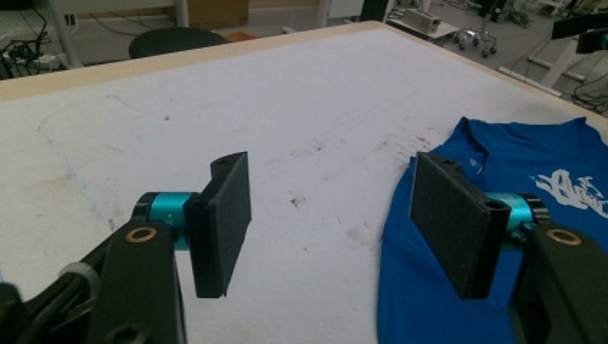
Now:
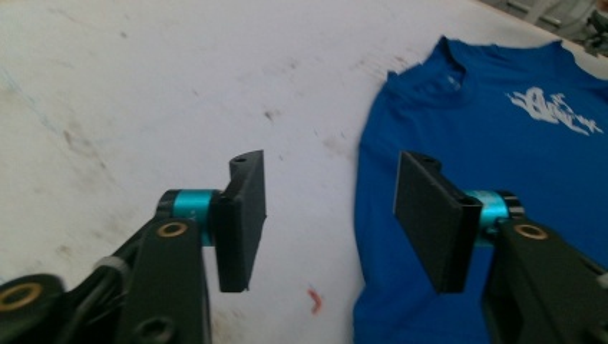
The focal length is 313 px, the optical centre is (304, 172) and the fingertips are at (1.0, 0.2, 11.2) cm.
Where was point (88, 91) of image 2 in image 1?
[132, 176]
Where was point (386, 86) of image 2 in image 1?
[408, 170]
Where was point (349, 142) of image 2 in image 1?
[372, 232]
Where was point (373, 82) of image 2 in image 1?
[396, 165]
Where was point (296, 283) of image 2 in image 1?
out of view
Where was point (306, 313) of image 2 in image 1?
out of view
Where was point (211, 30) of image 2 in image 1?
[244, 113]
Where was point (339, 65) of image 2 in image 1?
[362, 146]
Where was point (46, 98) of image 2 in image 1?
[97, 184]
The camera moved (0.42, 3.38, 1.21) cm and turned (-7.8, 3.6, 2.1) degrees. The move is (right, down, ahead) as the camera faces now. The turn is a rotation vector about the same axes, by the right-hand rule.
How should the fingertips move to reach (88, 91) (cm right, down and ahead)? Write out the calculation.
Same point in image 1: (132, 176)
Lens distortion: small
Without the rotation = (132, 176) rotated by (7.8, -3.6, -2.1) degrees = (104, 140)
Shift in y = 140 - 91 = 49 px
Pixels from centre = 140 - 172 = -32 px
Depth = (focal length · move down - pixels from centre · move ahead) / shift = (313 · 3.38 - (-32) · 1.21) / 49 = (1057.94 - (-38.72)) / 49 = 1096.66 / 49 = 22.4 cm
Right of the camera ≈ -15.7 cm
Down from the camera ≈ -5.9 cm
Offset = (right, down, depth) - fingertips = (-15.7, -5.9, 22.4) - (1.0, 0.2, 11.2) = (-16.7, -6.1, 11.2) cm
Between the fingers? no
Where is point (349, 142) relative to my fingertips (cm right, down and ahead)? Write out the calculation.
Same point in image 1: (372, 232)
Lens distortion: small
Without the rotation = (372, 232) rotated by (7.8, -3.6, -2.1) degrees = (352, 186)
Shift in y = 186 - 142 = 44 px
Pixels from centre = 186 - 172 = 14 px
Depth = (focal length · move down - pixels from centre · move ahead) / shift = (313 · 3.38 - 14 · 1.21) / 44 = (1057.94 - 16.94) / 44 = 1041 / 44 = 23.7 cm
Right of the camera = (x - centre x) · depth / focal length = (349 - 304) · 23.7 / 313 = 3.4 cm
Down from the camera = (y - centre y) · depth / focal length = (142 - 172) · 23.7 / 313 = -2.3 cm
Offset = (right, down, depth) - fingertips = (3.4, -2.3, 23.7) - (1.0, 0.2, 11.2) = (2.4, -2.5, 12.5) cm
Between the fingers? no
